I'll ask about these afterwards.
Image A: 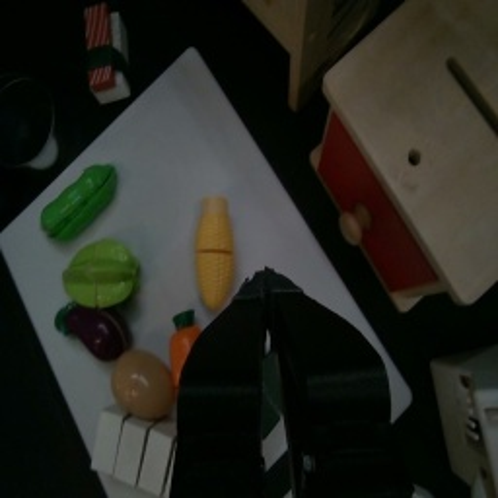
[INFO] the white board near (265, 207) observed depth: 0.303 metres
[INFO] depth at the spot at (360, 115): 0.200 metres
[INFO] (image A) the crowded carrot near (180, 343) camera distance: 0.268 metres
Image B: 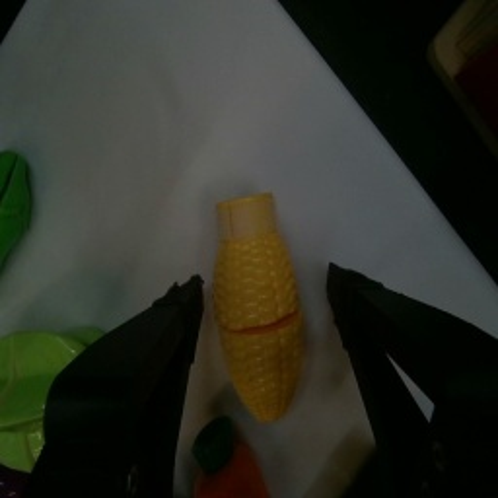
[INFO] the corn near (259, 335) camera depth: 0.126 metres
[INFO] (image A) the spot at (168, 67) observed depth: 0.344 metres
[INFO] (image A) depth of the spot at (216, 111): 0.324 metres
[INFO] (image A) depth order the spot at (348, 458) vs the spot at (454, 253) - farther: the spot at (454, 253)
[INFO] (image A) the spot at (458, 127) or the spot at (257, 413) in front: the spot at (257, 413)
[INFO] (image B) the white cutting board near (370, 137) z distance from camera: 0.140 metres
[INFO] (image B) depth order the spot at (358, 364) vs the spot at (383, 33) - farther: the spot at (383, 33)
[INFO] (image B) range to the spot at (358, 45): 0.141 metres
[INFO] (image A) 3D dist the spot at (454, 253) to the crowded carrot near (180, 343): 0.212 metres
